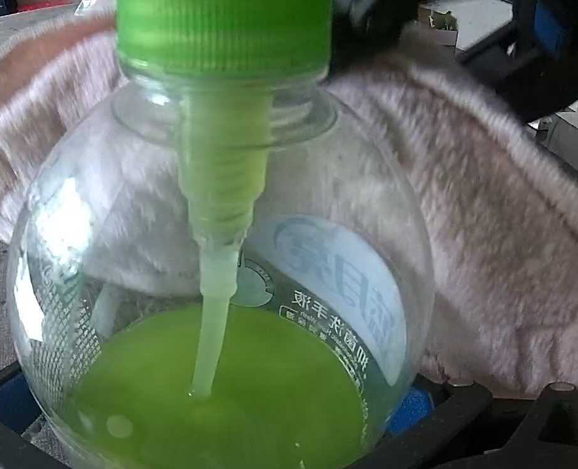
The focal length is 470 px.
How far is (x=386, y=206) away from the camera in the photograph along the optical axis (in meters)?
0.09

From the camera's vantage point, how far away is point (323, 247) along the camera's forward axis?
0.09 metres

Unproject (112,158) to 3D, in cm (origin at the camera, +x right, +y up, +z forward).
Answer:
(-3.1, 1.4, 7.9)

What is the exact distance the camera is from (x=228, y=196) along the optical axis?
0.08 m

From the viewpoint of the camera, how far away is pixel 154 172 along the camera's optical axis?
77 mm

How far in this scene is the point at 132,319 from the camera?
0.257 ft

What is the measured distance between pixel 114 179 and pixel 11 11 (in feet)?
8.14

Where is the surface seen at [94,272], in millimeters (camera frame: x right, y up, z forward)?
(-34, -7, 78)

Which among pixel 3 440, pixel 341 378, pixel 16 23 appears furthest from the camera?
pixel 16 23

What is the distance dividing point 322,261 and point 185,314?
0.086ft

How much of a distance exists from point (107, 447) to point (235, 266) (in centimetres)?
4.5

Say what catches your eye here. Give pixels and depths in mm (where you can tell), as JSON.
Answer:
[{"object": "green pump cap", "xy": [224, 14], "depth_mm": 64}, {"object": "clear soap bottle", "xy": [217, 277]}]

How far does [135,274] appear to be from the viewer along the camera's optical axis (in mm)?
78

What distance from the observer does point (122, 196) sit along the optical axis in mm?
77

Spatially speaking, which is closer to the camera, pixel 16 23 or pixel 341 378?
pixel 341 378

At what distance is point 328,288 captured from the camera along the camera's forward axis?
0.09m

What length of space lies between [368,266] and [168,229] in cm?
3.8
